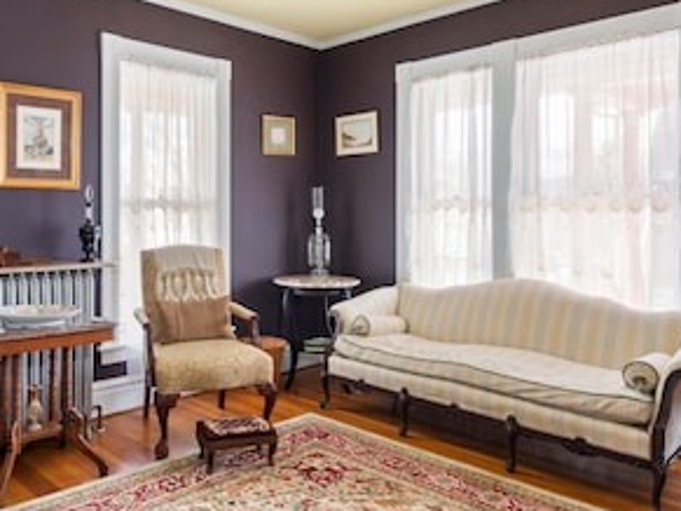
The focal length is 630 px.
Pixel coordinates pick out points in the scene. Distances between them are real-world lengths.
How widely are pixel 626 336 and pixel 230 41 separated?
3272mm

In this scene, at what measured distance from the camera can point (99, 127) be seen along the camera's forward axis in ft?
12.4

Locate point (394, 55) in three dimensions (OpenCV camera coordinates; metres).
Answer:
(0.38, -1.56, 4.99)

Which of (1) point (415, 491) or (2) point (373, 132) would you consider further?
(2) point (373, 132)

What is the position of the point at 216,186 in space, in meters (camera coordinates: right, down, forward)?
(-0.95, -0.52, 4.58)

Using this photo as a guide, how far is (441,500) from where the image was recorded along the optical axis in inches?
114

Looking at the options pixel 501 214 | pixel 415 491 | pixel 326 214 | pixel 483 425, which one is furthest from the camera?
pixel 326 214

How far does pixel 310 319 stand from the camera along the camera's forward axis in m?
5.34

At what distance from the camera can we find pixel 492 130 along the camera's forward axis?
448 cm

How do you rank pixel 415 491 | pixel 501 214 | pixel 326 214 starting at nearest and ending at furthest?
pixel 415 491 < pixel 501 214 < pixel 326 214

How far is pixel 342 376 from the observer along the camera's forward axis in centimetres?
414

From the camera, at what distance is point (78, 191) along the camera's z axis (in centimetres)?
368

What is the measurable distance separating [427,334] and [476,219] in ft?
2.85

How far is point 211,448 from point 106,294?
1.38 meters

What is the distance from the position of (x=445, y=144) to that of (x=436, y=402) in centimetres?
194

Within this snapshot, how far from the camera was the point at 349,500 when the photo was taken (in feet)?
9.26

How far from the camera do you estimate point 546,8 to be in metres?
4.28

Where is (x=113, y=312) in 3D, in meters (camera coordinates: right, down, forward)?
(-1.48, 0.37, 3.86)

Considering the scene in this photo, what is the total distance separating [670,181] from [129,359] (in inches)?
133

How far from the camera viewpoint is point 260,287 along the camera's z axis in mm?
5017

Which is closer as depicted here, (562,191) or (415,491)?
(415,491)

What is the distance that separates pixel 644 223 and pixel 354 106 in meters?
2.30

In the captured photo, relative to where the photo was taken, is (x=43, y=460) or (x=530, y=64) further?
(x=530, y=64)
